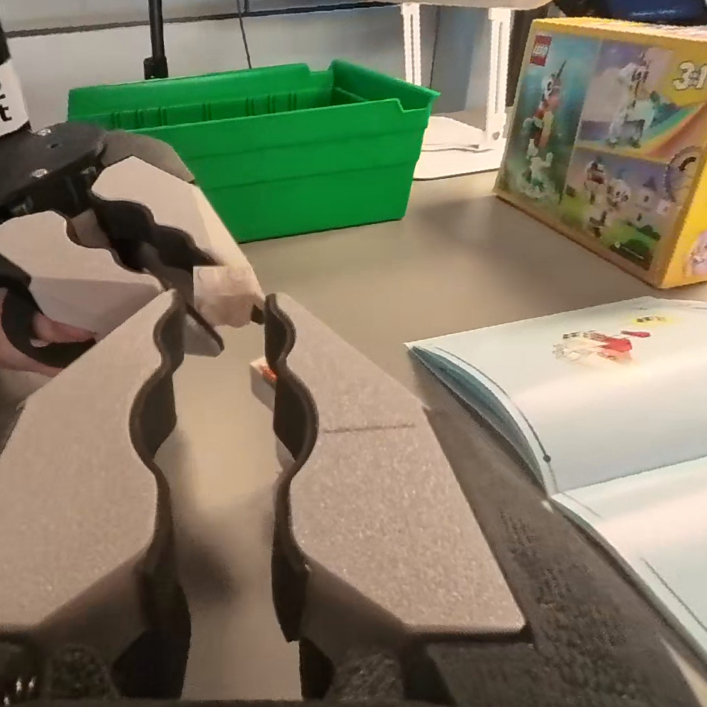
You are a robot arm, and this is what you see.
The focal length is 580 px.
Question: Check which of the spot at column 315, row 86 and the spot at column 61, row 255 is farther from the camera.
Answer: The spot at column 315, row 86.

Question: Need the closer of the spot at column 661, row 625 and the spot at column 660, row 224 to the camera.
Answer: The spot at column 661, row 625.

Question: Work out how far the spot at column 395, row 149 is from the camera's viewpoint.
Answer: About 18.8in.

